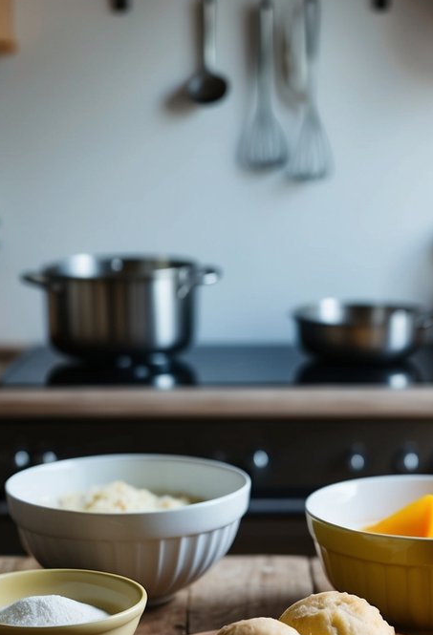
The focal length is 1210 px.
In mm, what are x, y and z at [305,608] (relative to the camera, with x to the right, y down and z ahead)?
(77, 254, 1044)

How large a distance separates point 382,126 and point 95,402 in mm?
1032

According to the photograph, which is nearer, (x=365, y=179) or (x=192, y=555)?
(x=192, y=555)

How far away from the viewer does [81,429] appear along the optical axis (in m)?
2.35

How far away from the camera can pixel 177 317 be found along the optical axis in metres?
2.51

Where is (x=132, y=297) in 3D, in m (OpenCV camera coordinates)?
(-0.17, -0.04, 2.46)

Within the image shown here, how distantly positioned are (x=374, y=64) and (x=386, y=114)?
118 millimetres

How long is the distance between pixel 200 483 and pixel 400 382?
3.49 ft

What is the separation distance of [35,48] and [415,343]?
3.74 feet

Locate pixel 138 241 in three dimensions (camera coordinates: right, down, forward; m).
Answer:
(-0.19, -0.18, 2.92)

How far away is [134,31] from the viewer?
9.39 ft

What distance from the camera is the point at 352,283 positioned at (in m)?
2.91

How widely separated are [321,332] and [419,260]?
50 centimetres

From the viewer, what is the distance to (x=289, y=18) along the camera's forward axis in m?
2.83

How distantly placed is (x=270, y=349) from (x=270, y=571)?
4.78ft

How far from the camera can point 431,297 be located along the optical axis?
2901 mm

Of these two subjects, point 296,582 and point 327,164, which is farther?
point 327,164

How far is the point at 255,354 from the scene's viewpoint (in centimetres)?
276

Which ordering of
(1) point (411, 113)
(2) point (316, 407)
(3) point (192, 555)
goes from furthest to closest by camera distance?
(1) point (411, 113) > (2) point (316, 407) > (3) point (192, 555)

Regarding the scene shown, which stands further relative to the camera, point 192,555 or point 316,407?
point 316,407

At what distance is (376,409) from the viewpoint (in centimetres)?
229

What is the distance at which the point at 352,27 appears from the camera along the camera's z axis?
283 cm

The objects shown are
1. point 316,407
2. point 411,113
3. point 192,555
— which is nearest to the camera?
point 192,555
